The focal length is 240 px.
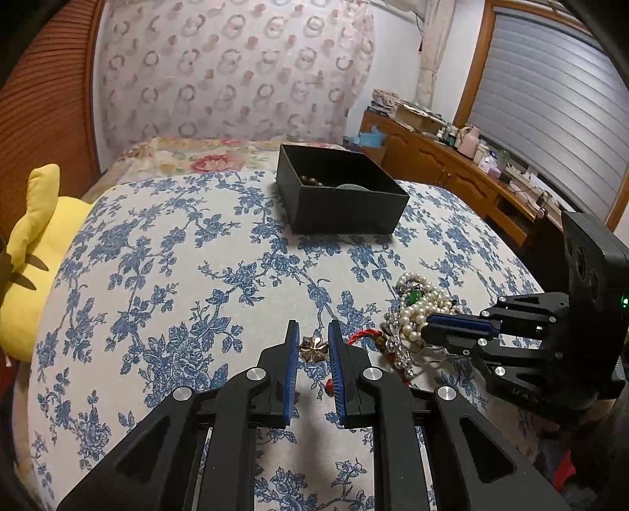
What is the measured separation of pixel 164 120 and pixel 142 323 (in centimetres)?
206.1

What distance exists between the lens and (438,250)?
28.9cm

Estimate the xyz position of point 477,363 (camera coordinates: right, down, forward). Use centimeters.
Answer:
(10.6, 6.2, 12.2)

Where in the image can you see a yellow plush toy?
(35, 240)

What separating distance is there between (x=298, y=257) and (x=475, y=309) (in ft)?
0.667

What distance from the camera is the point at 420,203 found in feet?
1.256

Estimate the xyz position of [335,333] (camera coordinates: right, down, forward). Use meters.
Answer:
(0.010, 0.031, 0.110)

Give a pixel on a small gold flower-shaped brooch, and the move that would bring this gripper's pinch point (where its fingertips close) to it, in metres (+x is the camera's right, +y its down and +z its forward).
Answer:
[313,348], offset (0.000, 0.008, -0.006)

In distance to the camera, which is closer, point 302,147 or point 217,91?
point 302,147

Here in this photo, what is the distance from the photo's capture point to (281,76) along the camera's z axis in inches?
59.14

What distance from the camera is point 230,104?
154.8cm

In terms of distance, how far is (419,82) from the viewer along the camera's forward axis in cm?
154.6

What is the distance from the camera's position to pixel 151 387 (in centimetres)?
11.5

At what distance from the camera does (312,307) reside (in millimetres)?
190

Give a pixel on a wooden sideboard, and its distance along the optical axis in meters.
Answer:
(452,173), 1.277 meters

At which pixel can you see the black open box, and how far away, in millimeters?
[340, 195], 226 millimeters

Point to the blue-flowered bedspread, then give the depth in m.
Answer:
[165,275], 0.180 m

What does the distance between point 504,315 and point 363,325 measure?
0.381ft

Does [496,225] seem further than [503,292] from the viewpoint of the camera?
Yes

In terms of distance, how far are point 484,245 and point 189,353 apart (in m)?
0.434

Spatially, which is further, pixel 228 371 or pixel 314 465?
pixel 228 371

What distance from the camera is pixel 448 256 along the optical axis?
0.937 ft
